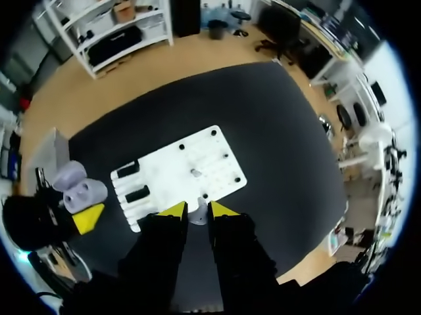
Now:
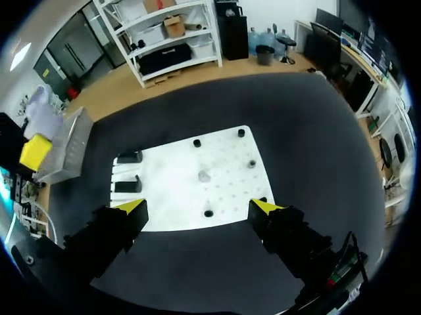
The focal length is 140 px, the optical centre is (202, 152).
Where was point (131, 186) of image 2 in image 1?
[141, 193]
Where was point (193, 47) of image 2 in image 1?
[143, 29]
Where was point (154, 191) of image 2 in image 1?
[159, 191]
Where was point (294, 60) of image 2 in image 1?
[247, 32]
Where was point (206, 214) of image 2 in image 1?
[204, 197]
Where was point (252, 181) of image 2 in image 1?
[228, 168]
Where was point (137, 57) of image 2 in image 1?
[85, 49]
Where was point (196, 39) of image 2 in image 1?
[146, 20]
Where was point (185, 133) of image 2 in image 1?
[167, 138]
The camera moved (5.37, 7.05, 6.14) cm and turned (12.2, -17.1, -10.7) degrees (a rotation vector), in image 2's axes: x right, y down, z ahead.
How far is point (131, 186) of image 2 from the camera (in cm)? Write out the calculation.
In image 1: (141, 193)
Lens distortion: too large to triangulate
Depth by eye ≈ 21.3 cm
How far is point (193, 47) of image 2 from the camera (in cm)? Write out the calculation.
In image 1: (143, 29)
Lens distortion: too large to triangulate
Depth by eye ≈ 137.4 cm
